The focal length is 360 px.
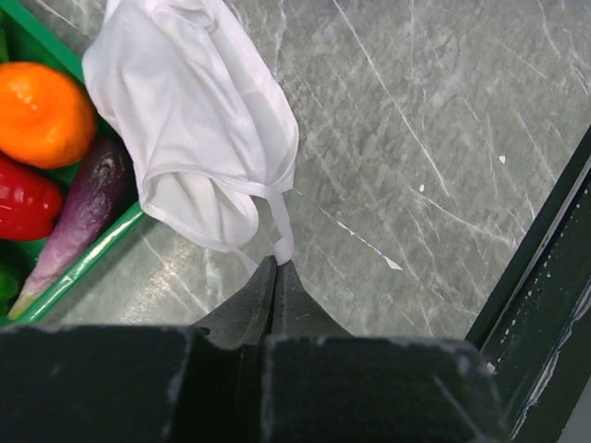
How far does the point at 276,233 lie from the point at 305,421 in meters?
0.327

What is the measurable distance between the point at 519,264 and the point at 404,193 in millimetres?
162

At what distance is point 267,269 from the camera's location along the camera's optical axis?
12.6 cm

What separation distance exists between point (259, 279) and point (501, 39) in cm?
45.2

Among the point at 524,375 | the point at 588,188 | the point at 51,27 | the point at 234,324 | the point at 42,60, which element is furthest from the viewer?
the point at 588,188

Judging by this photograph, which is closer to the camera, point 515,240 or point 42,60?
point 42,60

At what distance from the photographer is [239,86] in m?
0.354

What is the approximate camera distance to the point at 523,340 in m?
0.399

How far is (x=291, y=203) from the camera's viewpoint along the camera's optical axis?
358 mm

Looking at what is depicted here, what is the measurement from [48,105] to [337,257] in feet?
0.911

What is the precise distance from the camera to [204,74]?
0.944ft

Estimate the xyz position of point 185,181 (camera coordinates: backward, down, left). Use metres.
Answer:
(-0.245, -0.029, 0.074)

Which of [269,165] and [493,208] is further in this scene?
[493,208]

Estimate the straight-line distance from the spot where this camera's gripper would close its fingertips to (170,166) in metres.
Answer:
0.130

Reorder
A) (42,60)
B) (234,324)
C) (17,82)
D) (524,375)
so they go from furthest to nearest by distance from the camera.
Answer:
1. (524,375)
2. (42,60)
3. (17,82)
4. (234,324)

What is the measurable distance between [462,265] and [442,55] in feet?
0.762

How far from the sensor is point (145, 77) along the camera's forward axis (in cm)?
26.4

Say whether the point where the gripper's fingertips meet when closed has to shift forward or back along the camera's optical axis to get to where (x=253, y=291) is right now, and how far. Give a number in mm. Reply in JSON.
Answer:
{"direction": "back", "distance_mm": 45}

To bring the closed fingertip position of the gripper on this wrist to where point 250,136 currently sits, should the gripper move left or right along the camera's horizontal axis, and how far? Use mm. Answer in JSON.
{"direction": "left", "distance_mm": 27}

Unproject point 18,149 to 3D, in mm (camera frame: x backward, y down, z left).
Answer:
(-268, -56, 207)

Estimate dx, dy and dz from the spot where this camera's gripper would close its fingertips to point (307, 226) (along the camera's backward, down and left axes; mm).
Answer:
(-212, -15, -19)

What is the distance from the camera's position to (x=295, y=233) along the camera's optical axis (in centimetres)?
35.9

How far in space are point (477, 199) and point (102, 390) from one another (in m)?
0.428

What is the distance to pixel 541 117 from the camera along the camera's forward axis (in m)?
0.417

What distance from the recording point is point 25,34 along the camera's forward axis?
0.978ft

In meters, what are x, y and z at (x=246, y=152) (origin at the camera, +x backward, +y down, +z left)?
(-0.263, -0.052, 0.035)

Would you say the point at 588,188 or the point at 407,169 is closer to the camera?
the point at 407,169
